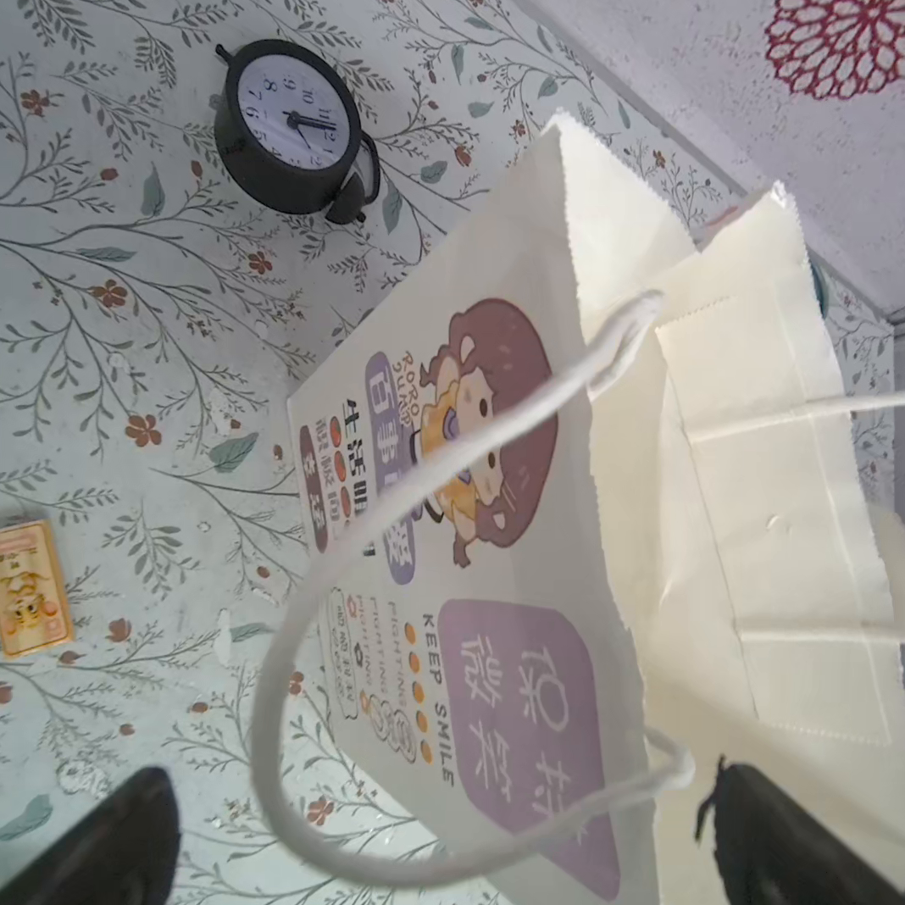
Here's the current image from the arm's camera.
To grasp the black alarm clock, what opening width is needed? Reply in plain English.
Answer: Roughly 3.6 inches.
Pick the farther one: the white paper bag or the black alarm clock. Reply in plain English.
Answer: That's the black alarm clock.
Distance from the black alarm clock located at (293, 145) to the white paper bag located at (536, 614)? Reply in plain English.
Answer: That's roughly 13.0 inches.
